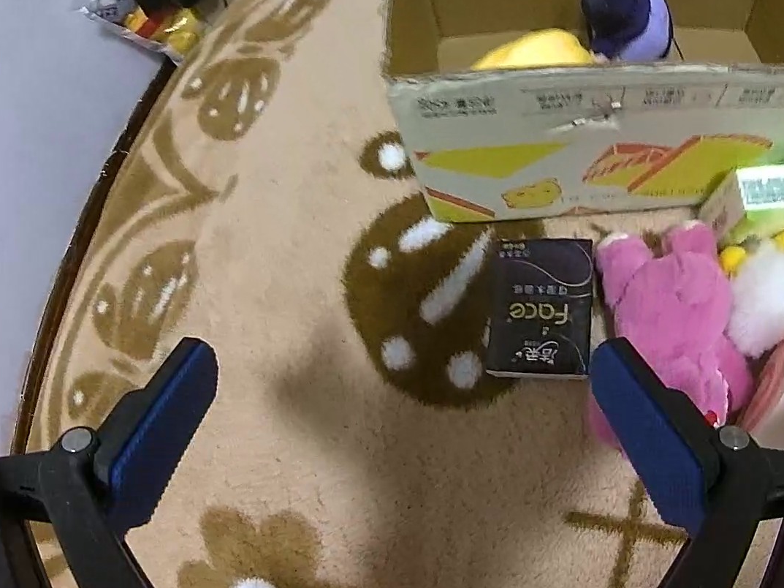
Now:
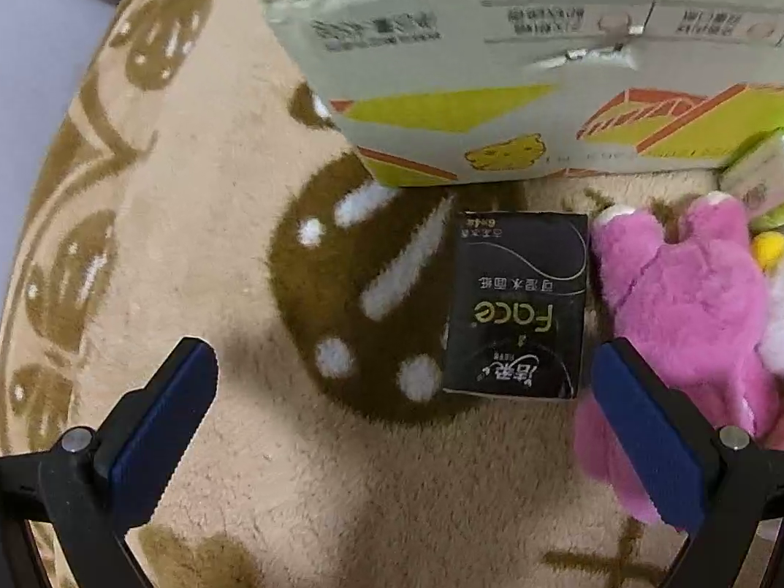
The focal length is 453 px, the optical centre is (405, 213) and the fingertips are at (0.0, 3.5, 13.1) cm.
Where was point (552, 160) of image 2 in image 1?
[565, 200]
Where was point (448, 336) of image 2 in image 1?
[490, 330]
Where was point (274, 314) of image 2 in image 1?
[347, 321]
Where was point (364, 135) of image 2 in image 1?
[434, 178]
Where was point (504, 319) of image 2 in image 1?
[532, 315]
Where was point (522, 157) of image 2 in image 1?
[544, 197]
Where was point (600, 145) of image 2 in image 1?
[600, 187]
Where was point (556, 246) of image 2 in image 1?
[569, 262]
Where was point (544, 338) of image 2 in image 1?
[562, 329]
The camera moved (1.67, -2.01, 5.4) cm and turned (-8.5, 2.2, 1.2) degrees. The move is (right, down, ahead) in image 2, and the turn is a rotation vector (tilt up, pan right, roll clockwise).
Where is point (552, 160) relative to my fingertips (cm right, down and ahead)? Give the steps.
In image 1: (565, 200)
Lens distortion: small
Without the rotation = (565, 200) rotated by (8.5, -2.2, -1.2) degrees = (547, 129)
Shift in y = 129 - 160 = -31 px
Pixels from centre = 129 - 213 = -84 px
Depth = (focal length * move down - pixels from centre * move ahead) / shift = (453 * (-2.01) - (-84) * 5.4) / (-31) = (-910.53 - (-453.6)) / (-31) = -456.93 / (-31) = 14.7 cm
Right of the camera: about 5.0 cm
Down from the camera: about -1.8 cm
Offset = (right, down, depth) - fingertips = (5.0, -1.8, 14.7) - (0.0, 3.5, 13.1) = (5.0, -5.3, 1.6) cm
Would closing now pinch that exact spot? no
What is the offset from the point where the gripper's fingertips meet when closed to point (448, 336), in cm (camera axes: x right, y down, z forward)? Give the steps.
In image 1: (490, 330)
Lens distortion: small
Without the rotation = (490, 330) rotated by (8.5, -2.2, -1.2) degrees = (472, 258)
Shift in y = 258 - 336 = -78 px
Pixels from centre = 258 - 213 = 45 px
Depth = (focal length * move down - pixels from centre * move ahead) / shift = (453 * (-2.01) - 45 * 5.4) / (-78) = (-910.53 - 243) / (-78) = -1153.53 / (-78) = 14.8 cm
Right of the camera: about 1.5 cm
Down from the camera: about 4.1 cm
Offset = (right, down, depth) - fingertips = (1.5, 4.1, 14.8) - (0.0, 3.5, 13.1) = (1.5, 0.6, 1.7) cm
Would closing now pinch that exact spot? maybe
